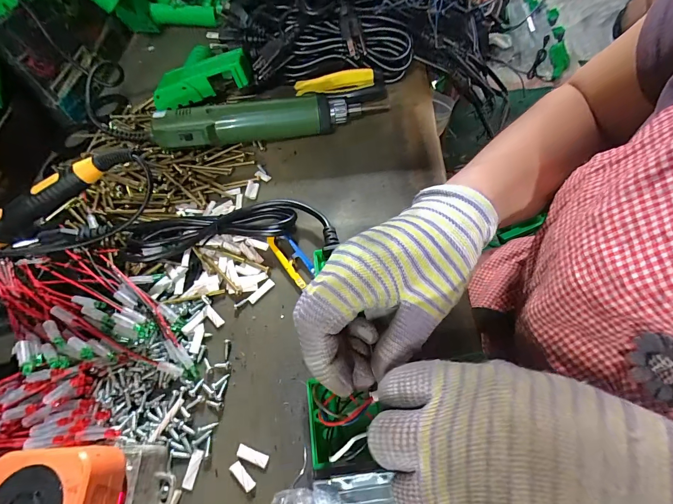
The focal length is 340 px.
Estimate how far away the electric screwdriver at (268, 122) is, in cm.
35.9
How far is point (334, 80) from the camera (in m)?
0.396
